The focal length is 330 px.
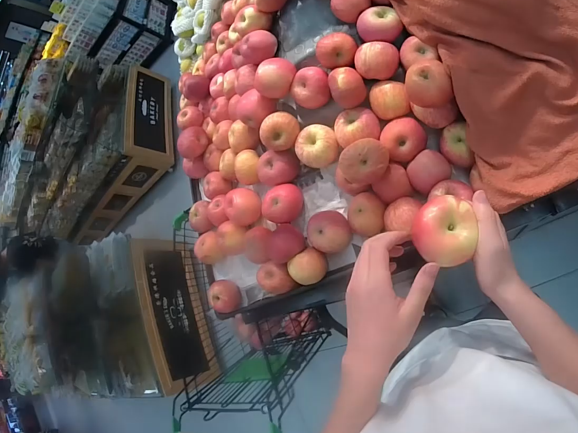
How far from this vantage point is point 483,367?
0.994 feet

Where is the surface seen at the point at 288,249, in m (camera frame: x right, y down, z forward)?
(-0.002, 0.062, 0.604)

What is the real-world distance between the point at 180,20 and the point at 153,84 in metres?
1.738

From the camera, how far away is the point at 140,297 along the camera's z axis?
167.3 centimetres

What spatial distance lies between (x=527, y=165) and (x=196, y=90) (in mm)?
762

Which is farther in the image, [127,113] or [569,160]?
[127,113]

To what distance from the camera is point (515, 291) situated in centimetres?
27.9

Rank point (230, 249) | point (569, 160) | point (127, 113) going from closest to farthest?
point (569, 160) → point (230, 249) → point (127, 113)

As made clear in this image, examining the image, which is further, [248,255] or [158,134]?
[158,134]

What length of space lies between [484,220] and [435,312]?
40.22 inches

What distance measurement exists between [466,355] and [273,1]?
70.6 centimetres

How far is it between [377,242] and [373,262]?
22 mm

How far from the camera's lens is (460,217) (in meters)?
0.301

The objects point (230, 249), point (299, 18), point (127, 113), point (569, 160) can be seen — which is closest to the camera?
point (569, 160)

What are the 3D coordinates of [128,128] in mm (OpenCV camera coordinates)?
(-1152, -632, 2041)

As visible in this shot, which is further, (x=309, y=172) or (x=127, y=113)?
(x=127, y=113)

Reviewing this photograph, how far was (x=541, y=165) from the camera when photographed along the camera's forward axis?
0.363 metres

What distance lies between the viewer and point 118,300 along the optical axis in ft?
5.310

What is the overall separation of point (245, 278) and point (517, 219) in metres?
0.597

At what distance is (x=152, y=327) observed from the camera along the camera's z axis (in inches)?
64.28

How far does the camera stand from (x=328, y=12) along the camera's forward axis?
54.3 centimetres

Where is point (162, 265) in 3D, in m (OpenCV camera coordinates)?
(-0.779, 0.275, 1.860)

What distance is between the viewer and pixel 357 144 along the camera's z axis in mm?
493
